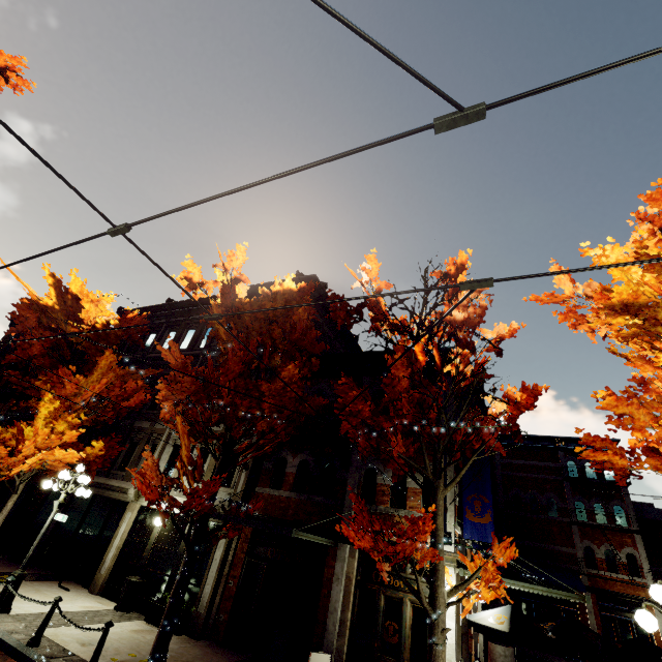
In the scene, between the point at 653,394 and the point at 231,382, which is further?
the point at 231,382

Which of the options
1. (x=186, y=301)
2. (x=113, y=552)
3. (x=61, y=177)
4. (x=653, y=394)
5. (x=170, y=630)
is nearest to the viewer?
(x=61, y=177)

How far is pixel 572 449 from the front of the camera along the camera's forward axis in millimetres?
22812

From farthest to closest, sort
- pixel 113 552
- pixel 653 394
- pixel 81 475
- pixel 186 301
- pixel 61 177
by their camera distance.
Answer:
pixel 186 301 → pixel 113 552 → pixel 81 475 → pixel 653 394 → pixel 61 177

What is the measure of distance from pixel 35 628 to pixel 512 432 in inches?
480

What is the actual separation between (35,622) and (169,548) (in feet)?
12.8

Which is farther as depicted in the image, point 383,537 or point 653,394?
point 383,537

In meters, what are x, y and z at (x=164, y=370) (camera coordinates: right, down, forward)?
(-9.29, 2.23, 18.53)

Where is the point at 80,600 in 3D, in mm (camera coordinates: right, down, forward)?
(-8354, 8974, 11023)

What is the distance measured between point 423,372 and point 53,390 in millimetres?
11931

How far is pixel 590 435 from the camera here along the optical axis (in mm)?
6301

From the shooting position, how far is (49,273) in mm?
11773

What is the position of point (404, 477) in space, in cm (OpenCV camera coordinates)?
(238, 471, 1064)

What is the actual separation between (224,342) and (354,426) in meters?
4.76

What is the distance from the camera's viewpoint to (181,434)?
27.9 ft

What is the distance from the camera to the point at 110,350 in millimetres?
13102

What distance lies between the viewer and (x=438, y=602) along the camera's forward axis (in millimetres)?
6055

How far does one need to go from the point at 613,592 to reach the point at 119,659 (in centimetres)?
2416

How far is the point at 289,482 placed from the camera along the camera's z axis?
11914mm

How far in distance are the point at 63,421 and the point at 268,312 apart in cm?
863

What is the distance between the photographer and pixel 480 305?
679 cm

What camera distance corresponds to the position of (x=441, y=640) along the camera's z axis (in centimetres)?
577

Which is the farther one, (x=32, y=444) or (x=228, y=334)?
(x=32, y=444)
